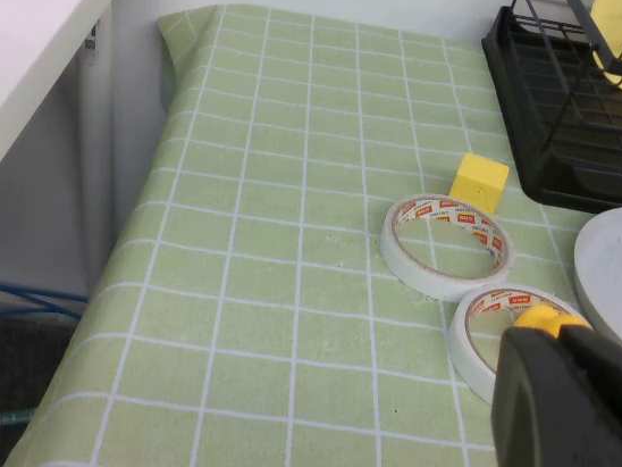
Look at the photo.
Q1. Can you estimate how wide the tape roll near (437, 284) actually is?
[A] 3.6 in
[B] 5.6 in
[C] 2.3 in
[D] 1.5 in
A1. A

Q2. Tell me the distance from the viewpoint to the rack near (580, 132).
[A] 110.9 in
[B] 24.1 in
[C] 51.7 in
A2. B

